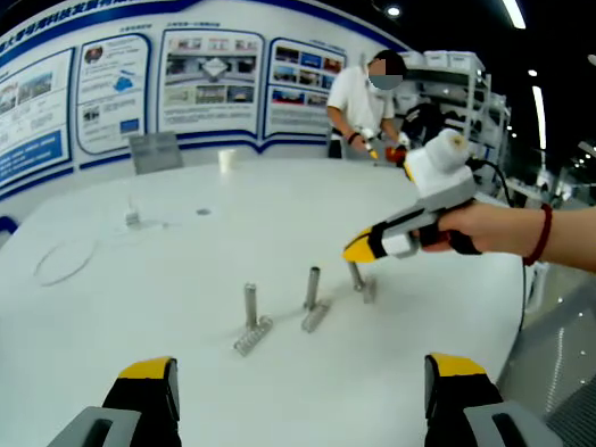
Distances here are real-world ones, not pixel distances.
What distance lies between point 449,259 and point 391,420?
369mm

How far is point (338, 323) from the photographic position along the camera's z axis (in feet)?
0.867

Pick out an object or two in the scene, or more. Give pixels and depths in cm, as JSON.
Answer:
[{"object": "pins", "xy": [250, 303], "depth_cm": 23.0}]

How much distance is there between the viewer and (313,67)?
223.5 cm

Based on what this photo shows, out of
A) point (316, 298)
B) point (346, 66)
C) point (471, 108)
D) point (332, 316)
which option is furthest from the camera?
point (346, 66)

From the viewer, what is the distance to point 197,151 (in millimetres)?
2053

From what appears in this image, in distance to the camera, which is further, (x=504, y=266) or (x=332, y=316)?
(x=504, y=266)

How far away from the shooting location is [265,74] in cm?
203.6

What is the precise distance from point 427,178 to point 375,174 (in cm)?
97.7

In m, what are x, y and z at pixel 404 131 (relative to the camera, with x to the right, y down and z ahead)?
(1.106, -0.988, 2.234)

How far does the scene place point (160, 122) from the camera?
1.738 m

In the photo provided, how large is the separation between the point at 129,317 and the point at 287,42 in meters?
2.629

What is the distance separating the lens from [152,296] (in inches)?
10.71

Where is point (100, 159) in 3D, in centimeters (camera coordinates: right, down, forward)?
(-172.9, -61.4, 154.8)

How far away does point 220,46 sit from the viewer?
1677 mm

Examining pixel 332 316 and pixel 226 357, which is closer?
pixel 226 357

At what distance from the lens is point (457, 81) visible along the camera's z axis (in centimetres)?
178.5

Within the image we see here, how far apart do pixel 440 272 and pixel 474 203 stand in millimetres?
220
